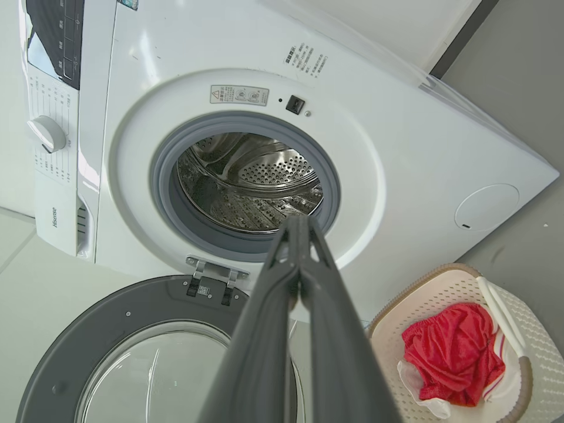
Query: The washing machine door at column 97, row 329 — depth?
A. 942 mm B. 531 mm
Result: B.
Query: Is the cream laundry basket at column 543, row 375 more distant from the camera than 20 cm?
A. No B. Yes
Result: B.
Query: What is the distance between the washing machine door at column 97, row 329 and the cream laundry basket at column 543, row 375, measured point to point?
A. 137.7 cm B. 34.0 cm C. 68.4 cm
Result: C.
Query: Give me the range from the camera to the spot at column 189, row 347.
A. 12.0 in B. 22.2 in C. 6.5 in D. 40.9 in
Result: B.
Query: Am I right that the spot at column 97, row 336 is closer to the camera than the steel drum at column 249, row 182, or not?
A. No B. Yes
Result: B.
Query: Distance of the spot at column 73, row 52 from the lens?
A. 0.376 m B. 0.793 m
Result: A.
